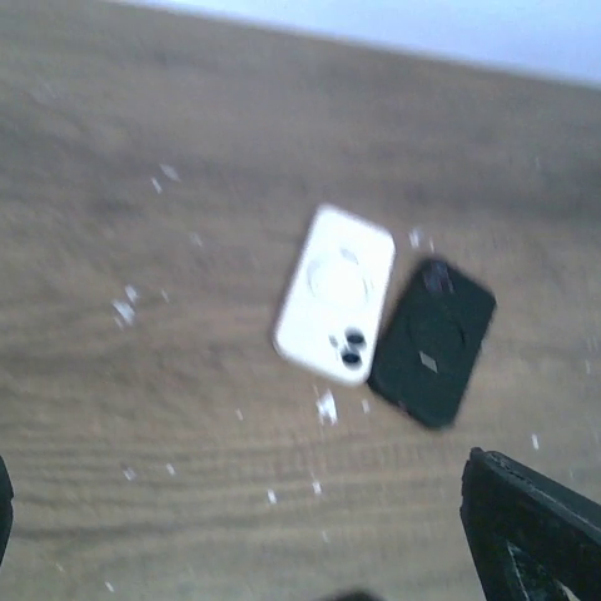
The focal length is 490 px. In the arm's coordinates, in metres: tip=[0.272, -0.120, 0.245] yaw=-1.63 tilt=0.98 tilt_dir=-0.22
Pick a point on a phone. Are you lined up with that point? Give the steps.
Phone: at (430, 347)
Where the gripper would land if lowered vertically: (146, 552)
Offset right in the picture ≈ 0.211 m
Offset up in the picture ≈ 0.148 m
Picture right, in the arm's axes = (cos(yaw), sin(yaw)) = (cos(-1.63), sin(-1.63)) = (-0.059, -0.998)
Picture up, in the arm's axes = (-sin(yaw), cos(yaw)) = (0.998, -0.059)
Move = offset right × picture right + offset up × picture up = 0.211 × (-0.059, -0.998) + 0.148 × (0.998, -0.059) = (0.135, -0.219) m
New position = tip + move = (0.272, -0.120) + (0.135, -0.219) = (0.407, -0.339) m
Length of the move = √(0.135² + (-0.219)²) = 0.257 m
Lined up (within 0.02 m)? 0.257 ≥ 0.02, so no
